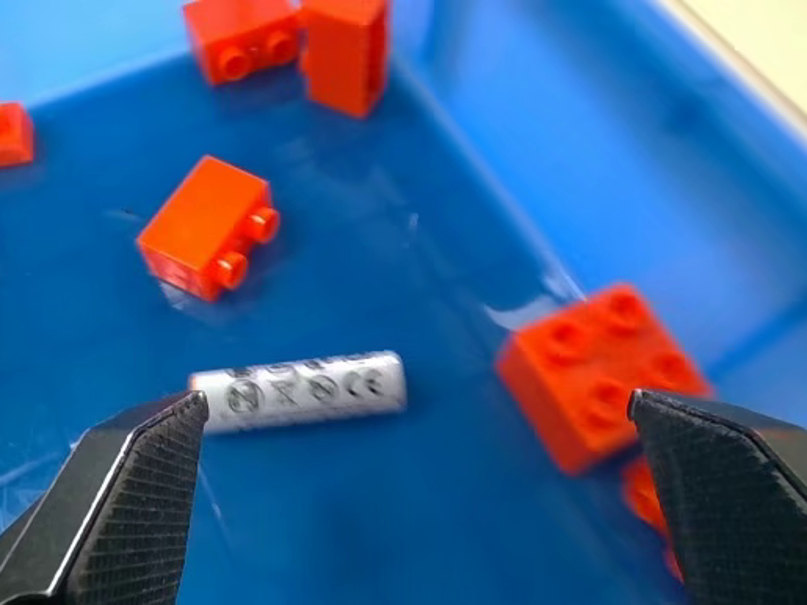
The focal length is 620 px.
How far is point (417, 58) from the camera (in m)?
0.19
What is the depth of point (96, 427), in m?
0.08
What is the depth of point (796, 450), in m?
0.07
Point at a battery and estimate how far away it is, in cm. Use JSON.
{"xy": [314, 391], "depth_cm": 14.5}
